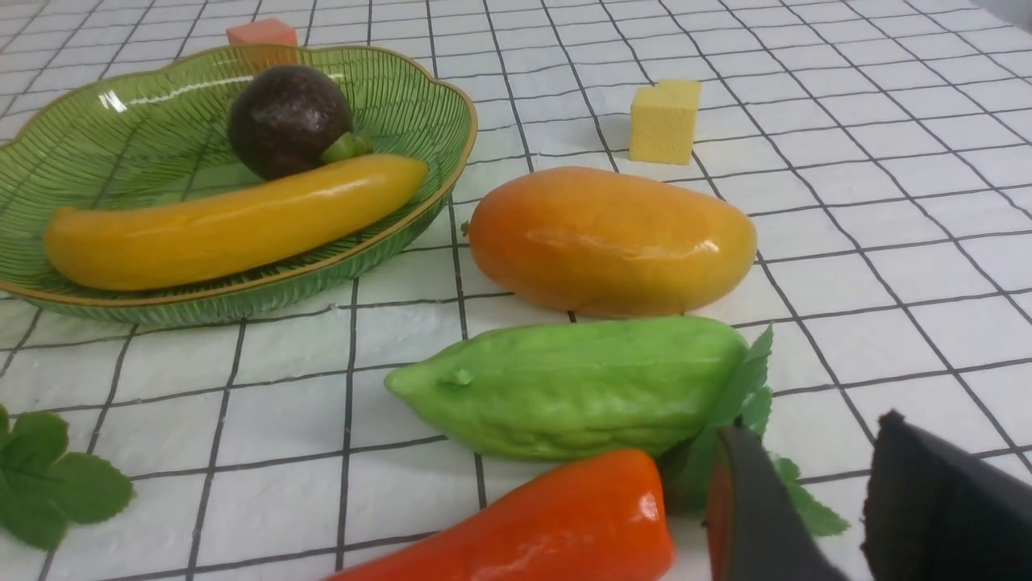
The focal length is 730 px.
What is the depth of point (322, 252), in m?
0.368
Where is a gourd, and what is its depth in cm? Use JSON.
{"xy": [156, 247], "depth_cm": 32.6}
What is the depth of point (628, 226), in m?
0.305
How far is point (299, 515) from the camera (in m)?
0.262
